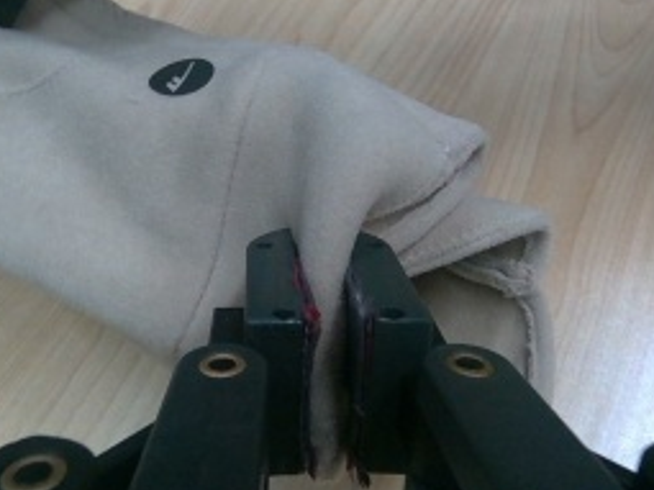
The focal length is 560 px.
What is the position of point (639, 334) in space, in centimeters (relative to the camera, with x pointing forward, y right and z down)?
(17.9, 9.4, 2.7)

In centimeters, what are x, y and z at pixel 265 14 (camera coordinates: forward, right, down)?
(27.6, -3.1, -11.4)

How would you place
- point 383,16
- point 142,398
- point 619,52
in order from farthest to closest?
point 383,16 → point 619,52 → point 142,398

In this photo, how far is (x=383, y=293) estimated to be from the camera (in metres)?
0.086

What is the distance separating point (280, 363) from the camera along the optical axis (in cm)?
7.9

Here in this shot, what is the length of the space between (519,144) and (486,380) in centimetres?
16.6

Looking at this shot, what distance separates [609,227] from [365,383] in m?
0.150

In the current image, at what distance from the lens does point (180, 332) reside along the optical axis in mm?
111

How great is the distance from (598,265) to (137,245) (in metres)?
0.148

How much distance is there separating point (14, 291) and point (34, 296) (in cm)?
1.1

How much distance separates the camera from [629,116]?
221 millimetres

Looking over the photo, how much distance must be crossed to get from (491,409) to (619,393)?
126 mm

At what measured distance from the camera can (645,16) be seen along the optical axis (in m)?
0.247

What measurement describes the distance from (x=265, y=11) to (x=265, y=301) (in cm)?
23.1

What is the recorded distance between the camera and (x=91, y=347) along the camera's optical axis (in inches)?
7.58

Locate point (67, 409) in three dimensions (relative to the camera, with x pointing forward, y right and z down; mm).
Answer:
(181, -90, 57)

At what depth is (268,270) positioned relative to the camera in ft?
0.308

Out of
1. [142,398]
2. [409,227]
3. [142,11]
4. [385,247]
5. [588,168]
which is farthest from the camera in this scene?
[142,11]

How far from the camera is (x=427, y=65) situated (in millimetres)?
246

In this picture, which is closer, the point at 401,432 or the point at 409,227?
the point at 401,432

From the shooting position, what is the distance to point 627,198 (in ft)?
0.668

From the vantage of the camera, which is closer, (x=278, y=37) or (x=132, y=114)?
(x=132, y=114)

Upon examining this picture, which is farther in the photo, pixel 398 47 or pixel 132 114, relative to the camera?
pixel 398 47
